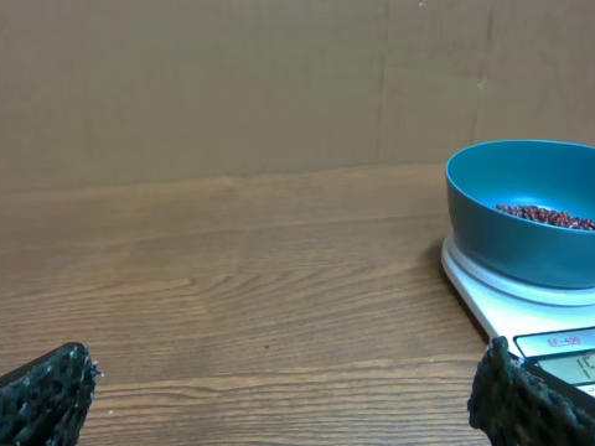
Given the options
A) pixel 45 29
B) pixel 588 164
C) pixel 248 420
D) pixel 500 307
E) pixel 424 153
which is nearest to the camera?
pixel 248 420

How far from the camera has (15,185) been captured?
59.4cm

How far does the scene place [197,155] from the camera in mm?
595

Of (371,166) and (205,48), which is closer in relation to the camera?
(205,48)

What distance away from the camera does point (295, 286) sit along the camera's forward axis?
38.0cm

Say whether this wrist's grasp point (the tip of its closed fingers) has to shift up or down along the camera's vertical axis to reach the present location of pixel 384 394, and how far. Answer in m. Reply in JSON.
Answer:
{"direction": "down", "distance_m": 0.084}

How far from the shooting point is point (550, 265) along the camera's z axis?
0.925 ft

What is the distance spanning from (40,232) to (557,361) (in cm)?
55.0

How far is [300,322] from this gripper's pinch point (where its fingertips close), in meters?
0.25

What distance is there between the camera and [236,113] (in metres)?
0.57

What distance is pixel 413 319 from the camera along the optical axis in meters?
0.34

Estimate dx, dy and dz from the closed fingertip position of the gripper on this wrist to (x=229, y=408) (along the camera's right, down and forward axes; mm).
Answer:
(-43, 92, 177)

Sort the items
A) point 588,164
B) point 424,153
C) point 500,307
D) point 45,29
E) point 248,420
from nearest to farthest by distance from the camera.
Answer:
point 248,420 → point 500,307 → point 588,164 → point 45,29 → point 424,153

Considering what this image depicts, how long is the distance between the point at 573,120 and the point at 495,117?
0.415 feet

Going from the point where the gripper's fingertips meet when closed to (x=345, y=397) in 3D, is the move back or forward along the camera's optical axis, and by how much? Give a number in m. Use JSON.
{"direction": "forward", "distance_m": 0.181}

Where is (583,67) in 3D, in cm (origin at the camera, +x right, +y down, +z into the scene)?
(40.9, -22.3, 57.7)

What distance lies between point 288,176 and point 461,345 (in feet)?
1.19

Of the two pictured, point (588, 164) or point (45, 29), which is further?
point (45, 29)

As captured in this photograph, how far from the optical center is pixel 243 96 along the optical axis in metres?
0.56

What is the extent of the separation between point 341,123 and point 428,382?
15.75 inches

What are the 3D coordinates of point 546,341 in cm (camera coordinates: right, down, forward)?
(17.4, 8.3, 28.3)

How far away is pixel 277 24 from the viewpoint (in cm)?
51.8

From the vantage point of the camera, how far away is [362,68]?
0.55m

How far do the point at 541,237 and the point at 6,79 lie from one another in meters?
0.64

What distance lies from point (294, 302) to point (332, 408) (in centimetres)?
10.9

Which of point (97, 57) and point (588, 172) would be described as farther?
point (97, 57)

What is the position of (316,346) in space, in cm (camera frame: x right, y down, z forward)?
(1.5, 9.7, 31.7)
